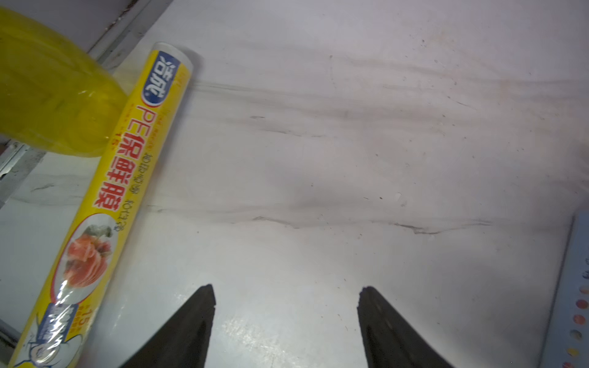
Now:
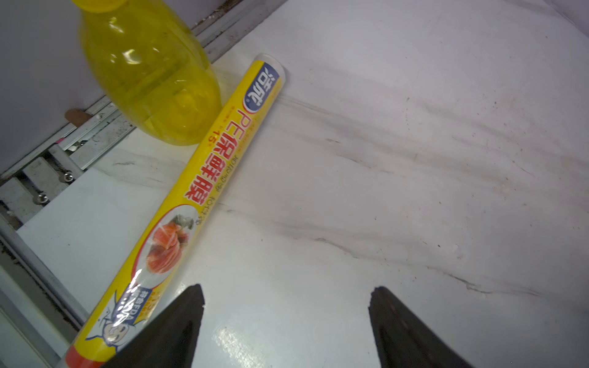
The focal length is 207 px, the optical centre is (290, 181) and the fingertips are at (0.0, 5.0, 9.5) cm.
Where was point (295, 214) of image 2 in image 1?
[228, 199]
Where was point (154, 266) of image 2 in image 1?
[74, 281]
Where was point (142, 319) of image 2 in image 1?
[75, 335]
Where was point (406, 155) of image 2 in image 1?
[336, 114]
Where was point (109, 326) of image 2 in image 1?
[36, 348]
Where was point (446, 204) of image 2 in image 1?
[383, 155]
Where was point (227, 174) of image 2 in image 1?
[141, 173]
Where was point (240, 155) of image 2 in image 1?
[155, 152]
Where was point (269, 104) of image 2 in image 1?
[178, 93]
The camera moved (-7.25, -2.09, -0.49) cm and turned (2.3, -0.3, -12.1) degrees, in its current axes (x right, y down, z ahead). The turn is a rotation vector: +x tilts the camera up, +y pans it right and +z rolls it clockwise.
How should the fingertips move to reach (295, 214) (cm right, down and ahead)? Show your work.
Same point in image 1: (228, 199)
Lens distortion: small
Without the rotation = (228, 199) rotated by (-2.3, 0.3, 12.1) degrees = (226, 194)
Disparity in x = 226 − 295 = -69 px
Pixels from centre = 226 − 290 = -64 px
Depth = (focal length × move right − pixels from centre × move ahead) / disparity = (207 × (-7.25) − (-64) × (-0.49)) / (-69) = (-1500.75 − 31.36) / (-69) = -1532.11 / (-69) = 22.2 cm
Right of the camera ≈ 0.5 cm
Down from the camera ≈ 3.3 cm
Offset = (right, down, depth) − fingertips = (0.5, 3.3, 22.2) − (0.0, 5.0, 9.5) = (0.5, -1.7, 12.7) cm
If I closed now, would that point be between the fingertips? no
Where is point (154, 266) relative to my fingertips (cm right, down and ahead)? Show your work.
Same point in image 1: (74, 281)
Lens distortion: small
Without the rotation = (74, 281) rotated by (-2.3, 0.3, 12.1) degrees = (56, 242)
Disparity in x = 56 − 154 = -98 px
Pixels from centre = 56 − 290 = -234 px
Depth = (focal length × move right − pixels from centre × move ahead) / disparity = (207 × (-7.25) − (-234) × (-0.49)) / (-98) = (-1500.75 − 114.66) / (-98) = -1615.41 / (-98) = 16.5 cm
Right of the camera ≈ -10.9 cm
Down from the camera ≈ 6.4 cm
Offset = (right, down, depth) − fingertips = (-10.9, 6.4, 16.5) − (0.0, 5.0, 9.5) = (-10.9, 1.4, 7.0) cm
If I closed now, would that point be between the fingertips? no
